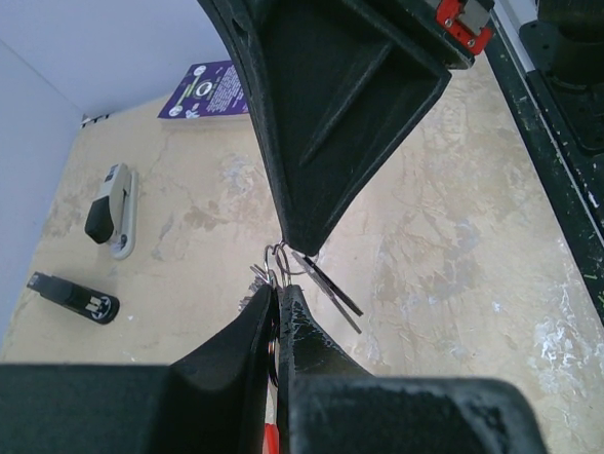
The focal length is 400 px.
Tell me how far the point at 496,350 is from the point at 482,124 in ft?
0.806

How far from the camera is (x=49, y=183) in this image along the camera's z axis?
0.693 meters

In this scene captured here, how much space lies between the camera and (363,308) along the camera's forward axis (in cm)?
38.6

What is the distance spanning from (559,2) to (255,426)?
16.25 inches

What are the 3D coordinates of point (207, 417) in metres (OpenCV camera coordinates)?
(-0.011, 0.022, 0.045)

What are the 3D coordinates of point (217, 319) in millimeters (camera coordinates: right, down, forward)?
(-93, 102, 439)

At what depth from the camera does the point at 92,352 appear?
1.582ft

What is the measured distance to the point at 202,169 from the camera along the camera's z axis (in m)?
0.573

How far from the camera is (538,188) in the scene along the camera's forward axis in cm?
38.0

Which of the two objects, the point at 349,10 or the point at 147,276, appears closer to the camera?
the point at 349,10

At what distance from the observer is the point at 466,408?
31mm

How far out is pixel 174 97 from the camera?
65.3 centimetres

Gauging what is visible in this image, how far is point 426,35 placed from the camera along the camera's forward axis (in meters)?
0.115

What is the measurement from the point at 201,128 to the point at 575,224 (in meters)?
0.505

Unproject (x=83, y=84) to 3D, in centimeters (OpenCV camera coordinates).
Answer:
(-41.4, -26.9, 75.1)

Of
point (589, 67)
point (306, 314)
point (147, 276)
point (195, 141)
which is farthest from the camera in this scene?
point (195, 141)

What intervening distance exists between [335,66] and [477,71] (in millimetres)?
427

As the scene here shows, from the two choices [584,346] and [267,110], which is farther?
[584,346]

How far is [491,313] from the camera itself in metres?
0.341

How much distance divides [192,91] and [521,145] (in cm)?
48.5

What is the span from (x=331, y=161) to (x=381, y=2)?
51 millimetres

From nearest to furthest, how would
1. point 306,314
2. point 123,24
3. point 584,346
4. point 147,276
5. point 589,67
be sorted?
point 306,314 → point 584,346 → point 589,67 → point 147,276 → point 123,24

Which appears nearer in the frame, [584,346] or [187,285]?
[584,346]
